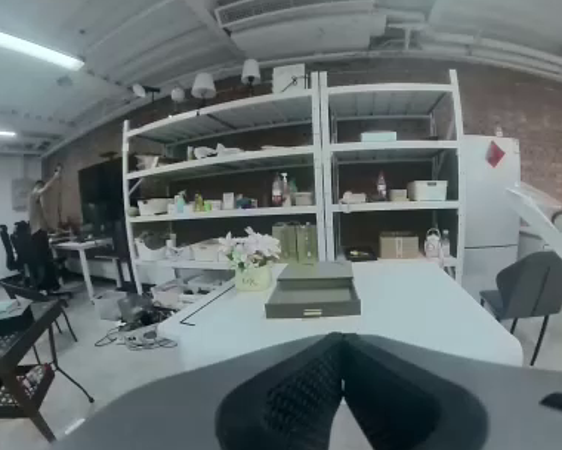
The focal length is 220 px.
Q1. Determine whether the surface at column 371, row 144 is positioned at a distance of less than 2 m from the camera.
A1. yes

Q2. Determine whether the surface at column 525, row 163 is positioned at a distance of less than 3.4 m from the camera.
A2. yes

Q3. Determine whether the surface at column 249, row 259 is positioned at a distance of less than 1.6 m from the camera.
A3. yes

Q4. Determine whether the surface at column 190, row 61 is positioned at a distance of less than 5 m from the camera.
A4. yes

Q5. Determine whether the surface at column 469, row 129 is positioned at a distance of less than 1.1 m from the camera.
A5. no

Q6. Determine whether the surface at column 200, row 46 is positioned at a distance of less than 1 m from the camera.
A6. no

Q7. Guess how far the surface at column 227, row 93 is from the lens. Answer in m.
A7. about 2.36 m

